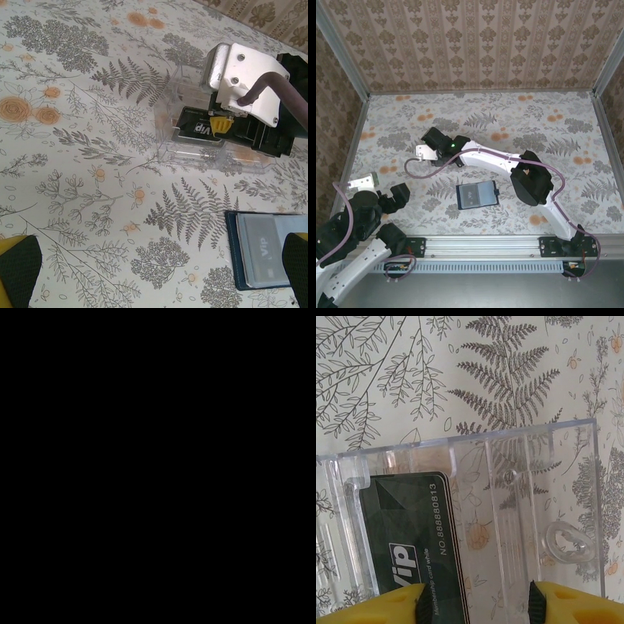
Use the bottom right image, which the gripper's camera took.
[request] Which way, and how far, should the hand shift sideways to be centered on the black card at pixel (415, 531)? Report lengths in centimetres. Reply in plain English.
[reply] Looks like 2.5 centimeters to the left.
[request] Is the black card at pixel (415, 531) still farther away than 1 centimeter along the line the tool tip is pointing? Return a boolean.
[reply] True
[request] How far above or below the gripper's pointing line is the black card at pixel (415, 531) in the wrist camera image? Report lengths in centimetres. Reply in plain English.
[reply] The black card at pixel (415, 531) is 1.1 centimeters up.
